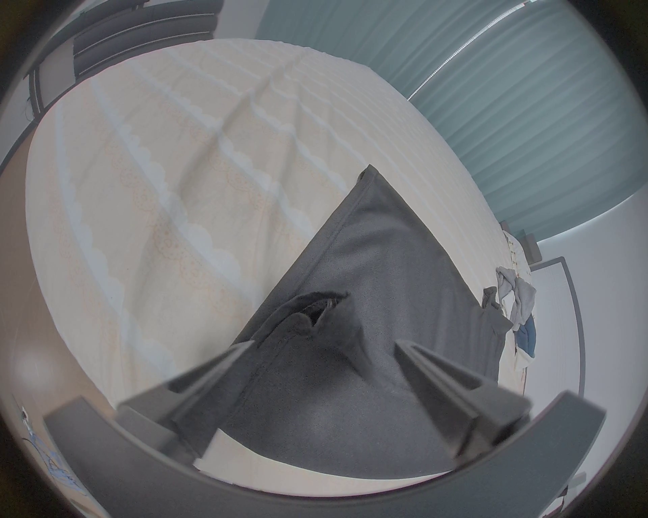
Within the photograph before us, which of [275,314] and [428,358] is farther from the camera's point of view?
[275,314]

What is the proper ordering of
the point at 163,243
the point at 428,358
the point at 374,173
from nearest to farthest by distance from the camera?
1. the point at 428,358
2. the point at 163,243
3. the point at 374,173

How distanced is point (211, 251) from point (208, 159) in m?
0.087

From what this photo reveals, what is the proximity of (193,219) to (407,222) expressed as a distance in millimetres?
238

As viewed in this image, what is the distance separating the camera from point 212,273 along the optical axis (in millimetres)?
107

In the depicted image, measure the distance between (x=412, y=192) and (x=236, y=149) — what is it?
0.276 meters

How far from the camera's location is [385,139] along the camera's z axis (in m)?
0.302

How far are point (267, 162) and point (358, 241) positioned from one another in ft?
0.390

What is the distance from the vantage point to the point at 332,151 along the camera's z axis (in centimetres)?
20.5

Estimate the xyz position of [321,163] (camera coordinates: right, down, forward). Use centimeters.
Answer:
(-0.1, -11.1, 18.8)

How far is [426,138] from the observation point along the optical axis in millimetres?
513

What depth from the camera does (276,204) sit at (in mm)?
145

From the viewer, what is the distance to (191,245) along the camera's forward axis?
0.342ft

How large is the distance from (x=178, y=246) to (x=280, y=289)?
3.12 inches

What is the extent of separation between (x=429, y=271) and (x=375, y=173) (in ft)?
0.485

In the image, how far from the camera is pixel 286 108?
193 mm

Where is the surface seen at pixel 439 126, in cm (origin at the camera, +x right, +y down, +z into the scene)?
(89.4, -101.6, 97.1)

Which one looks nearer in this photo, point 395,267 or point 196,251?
point 196,251

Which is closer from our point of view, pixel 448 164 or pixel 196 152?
pixel 196 152

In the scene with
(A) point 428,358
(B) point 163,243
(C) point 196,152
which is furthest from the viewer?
(C) point 196,152

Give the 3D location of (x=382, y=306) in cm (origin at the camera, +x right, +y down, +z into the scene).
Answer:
(5.8, 4.6, 16.1)

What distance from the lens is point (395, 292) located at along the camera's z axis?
0.174 metres

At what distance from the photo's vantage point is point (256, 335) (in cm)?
10.6
